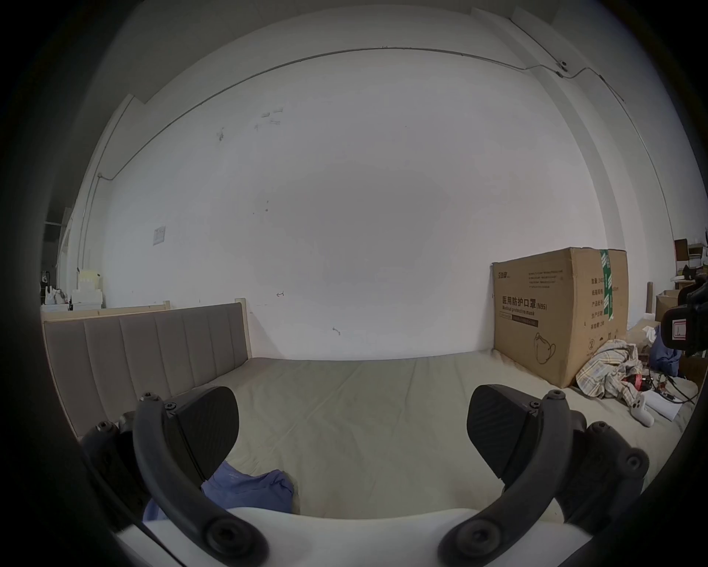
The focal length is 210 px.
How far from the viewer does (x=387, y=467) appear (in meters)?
0.339

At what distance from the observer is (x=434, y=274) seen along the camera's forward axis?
1.088 metres

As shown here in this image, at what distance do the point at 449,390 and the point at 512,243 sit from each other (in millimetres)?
958

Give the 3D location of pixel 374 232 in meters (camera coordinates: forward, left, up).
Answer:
(1.130, -0.110, 0.285)

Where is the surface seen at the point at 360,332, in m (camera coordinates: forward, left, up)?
(1.135, -0.034, -0.266)

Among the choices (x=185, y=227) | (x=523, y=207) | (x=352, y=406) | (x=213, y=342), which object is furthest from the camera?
(x=185, y=227)

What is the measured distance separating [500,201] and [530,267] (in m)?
0.584

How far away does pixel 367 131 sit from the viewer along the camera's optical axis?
113.7 cm

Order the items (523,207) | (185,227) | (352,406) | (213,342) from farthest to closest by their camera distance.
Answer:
1. (185,227)
2. (523,207)
3. (213,342)
4. (352,406)

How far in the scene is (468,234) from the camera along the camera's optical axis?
1061mm

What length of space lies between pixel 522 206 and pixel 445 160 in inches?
23.14

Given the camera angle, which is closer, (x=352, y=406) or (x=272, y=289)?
(x=352, y=406)

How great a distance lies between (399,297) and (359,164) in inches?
32.58

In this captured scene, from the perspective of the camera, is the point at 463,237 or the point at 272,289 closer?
the point at 463,237

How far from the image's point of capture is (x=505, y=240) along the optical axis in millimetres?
1029

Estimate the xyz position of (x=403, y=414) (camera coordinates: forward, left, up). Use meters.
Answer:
(0.551, -0.151, -0.401)

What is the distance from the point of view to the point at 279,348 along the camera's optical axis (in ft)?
3.916

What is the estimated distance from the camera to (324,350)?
116.0 centimetres

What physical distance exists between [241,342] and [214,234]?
2.615 ft

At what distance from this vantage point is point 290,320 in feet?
3.896

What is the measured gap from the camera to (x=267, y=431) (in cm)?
46.7

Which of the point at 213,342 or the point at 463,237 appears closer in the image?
the point at 213,342

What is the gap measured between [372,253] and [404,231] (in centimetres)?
21.8
